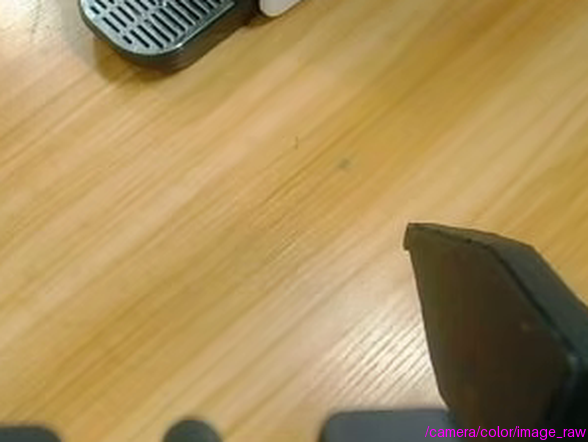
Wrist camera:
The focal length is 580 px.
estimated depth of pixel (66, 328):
0.302 m
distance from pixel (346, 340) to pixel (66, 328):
0.154 m
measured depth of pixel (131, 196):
0.343 m
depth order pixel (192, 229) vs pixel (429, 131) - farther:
pixel (429, 131)
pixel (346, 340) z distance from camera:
0.325 m
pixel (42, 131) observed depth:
0.353 m
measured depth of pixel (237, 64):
0.396 m
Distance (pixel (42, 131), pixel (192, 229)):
0.115 m
